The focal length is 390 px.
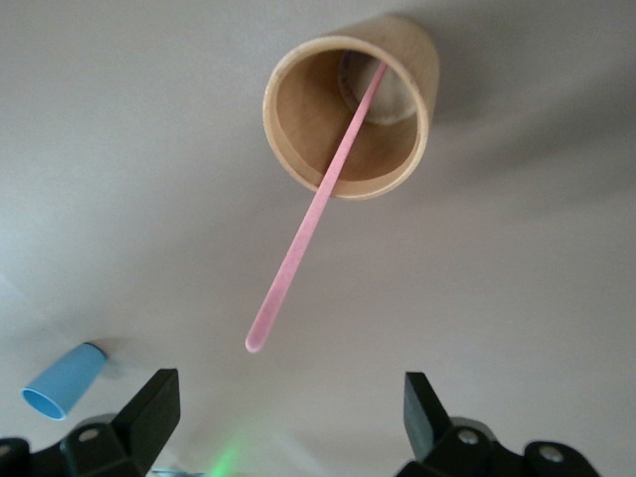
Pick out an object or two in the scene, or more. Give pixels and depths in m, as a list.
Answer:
- chopstick [313, 209]: 0.198 m

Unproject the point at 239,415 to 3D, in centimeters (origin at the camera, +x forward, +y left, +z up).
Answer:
(63.4, 13.3, -29.2)

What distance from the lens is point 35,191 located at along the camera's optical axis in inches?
18.97

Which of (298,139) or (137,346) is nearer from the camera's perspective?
(298,139)

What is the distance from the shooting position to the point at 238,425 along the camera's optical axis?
0.653 meters

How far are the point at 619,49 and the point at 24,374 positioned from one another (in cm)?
109.2

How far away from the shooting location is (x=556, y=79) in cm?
25.6

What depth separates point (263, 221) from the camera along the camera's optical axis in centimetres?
39.7

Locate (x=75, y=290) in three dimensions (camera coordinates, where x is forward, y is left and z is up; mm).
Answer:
(580, 373, -77)

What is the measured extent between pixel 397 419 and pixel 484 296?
0.239 m

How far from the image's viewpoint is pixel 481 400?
0.442m

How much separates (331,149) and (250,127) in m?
0.131

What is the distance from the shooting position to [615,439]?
0.412 metres

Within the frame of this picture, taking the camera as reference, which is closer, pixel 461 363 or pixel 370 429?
pixel 461 363

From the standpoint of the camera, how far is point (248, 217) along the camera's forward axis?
40.0 cm

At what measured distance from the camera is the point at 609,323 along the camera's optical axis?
34.1cm

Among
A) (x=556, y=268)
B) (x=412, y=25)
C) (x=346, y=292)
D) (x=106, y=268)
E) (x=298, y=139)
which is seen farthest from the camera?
(x=106, y=268)

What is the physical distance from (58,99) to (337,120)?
31.4 centimetres
